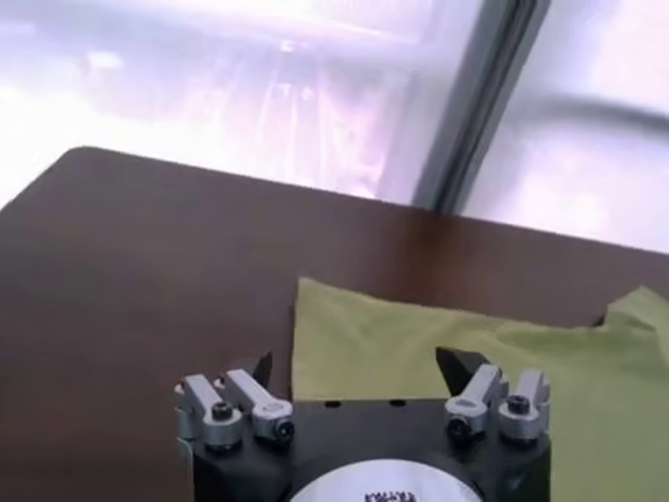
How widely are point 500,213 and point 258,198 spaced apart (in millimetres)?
480

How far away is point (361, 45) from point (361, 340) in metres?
0.451

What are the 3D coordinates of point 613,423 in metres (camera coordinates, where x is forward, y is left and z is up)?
(0.387, -0.246, -0.152)

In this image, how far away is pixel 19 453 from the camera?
271 millimetres

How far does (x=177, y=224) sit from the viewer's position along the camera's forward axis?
478 mm

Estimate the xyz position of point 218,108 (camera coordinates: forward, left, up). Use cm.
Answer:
(68.9, 17.7, 21.8)

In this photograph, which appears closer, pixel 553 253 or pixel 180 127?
pixel 553 253

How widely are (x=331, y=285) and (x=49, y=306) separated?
24.5 cm

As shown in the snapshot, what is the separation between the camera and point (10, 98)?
659 mm

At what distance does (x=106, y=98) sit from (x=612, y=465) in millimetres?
759

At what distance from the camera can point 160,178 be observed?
539 mm

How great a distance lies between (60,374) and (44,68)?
0.521 m

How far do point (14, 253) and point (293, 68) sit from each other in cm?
43.9

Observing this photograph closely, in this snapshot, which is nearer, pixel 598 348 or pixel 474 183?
pixel 598 348

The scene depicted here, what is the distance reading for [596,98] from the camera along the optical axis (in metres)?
0.692

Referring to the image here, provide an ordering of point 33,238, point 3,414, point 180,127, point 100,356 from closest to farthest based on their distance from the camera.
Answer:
point 3,414 < point 100,356 < point 33,238 < point 180,127

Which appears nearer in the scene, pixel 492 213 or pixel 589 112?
pixel 589 112

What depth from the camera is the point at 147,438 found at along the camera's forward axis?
0.296m

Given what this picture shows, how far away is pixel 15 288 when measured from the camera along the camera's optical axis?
368 mm

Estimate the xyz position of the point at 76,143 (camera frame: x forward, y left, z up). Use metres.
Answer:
(0.703, 0.403, 0.167)

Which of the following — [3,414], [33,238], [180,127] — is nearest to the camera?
[3,414]

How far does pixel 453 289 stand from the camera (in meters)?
0.487

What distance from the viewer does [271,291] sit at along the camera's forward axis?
1.405ft
